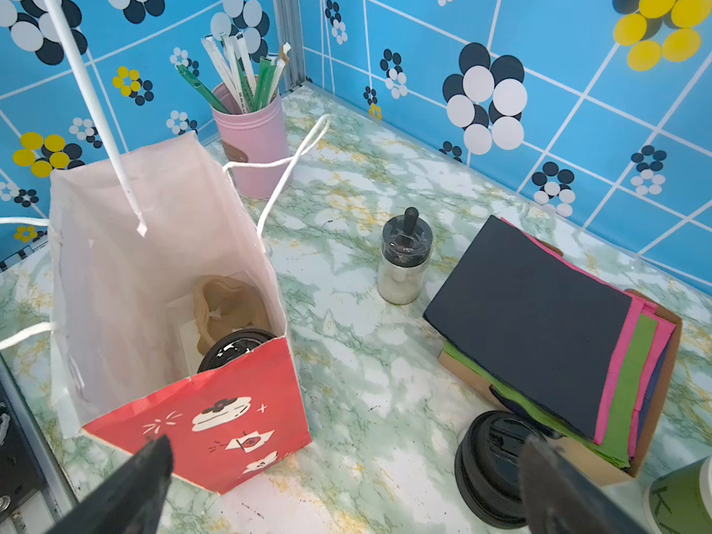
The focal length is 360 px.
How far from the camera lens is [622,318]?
455 millimetres

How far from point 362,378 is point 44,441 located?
0.380 m

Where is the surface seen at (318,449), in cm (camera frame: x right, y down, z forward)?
(-4.2, 19.4, 41.7)

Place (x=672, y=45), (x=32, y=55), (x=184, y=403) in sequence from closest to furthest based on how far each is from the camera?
(x=184, y=403) → (x=672, y=45) → (x=32, y=55)

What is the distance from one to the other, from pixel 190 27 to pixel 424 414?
2.384 feet

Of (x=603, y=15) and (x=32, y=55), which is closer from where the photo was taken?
(x=603, y=15)

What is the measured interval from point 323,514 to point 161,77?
0.714m

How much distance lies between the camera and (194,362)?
46.6 cm

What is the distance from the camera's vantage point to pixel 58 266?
0.234 m

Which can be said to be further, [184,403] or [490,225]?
[490,225]

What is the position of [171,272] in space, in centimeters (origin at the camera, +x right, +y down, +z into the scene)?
(-21.6, 0.6, 41.4)

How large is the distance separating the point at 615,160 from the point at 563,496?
0.595 metres

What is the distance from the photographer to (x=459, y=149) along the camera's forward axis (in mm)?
699

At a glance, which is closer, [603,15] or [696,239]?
[603,15]

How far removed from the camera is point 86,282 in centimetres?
26.9

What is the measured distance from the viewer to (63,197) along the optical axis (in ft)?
0.899

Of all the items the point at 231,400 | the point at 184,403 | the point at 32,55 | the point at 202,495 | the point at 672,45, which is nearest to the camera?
the point at 184,403

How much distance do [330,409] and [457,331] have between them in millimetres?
174

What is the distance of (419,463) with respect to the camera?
412 millimetres

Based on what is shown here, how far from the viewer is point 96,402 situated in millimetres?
206

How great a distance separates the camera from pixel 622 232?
588 mm

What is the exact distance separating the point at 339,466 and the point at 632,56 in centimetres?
58.2

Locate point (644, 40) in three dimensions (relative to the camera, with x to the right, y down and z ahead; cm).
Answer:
(34.6, -25.6, 43.4)
